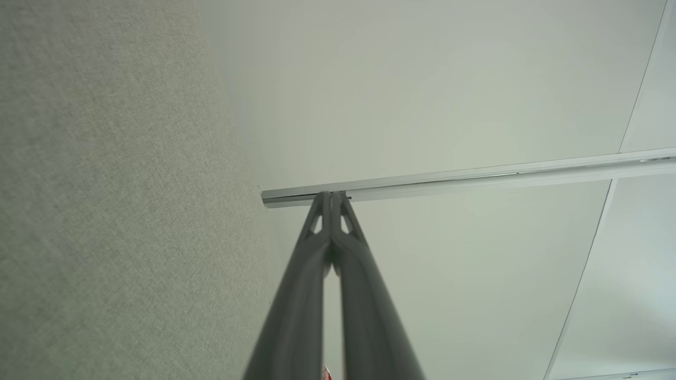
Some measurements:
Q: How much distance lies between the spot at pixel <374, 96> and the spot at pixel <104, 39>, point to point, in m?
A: 0.551 m
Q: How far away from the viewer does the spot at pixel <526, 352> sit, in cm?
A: 102.7 cm
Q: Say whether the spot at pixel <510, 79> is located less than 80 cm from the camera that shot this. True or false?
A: true
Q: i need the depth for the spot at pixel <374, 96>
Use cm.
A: 64.8 cm
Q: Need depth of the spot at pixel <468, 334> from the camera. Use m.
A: 0.976 m
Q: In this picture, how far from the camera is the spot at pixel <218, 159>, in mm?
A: 303 mm
